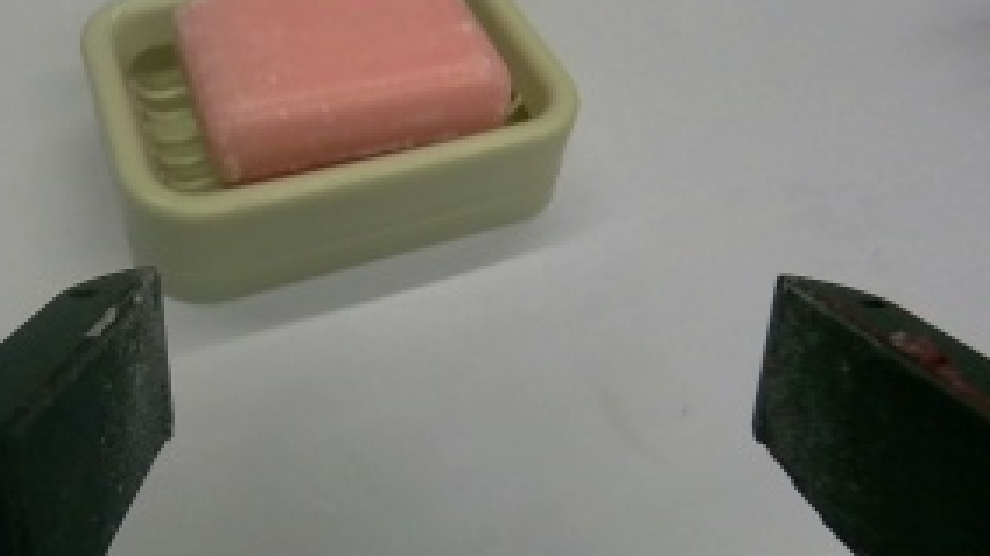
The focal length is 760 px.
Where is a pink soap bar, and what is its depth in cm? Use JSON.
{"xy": [344, 68], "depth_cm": 18.3}
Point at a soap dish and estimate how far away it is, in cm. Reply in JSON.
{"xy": [236, 239], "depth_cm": 17.9}
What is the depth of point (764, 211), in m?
0.231
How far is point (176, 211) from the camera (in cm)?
16.9
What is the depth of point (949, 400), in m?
0.069
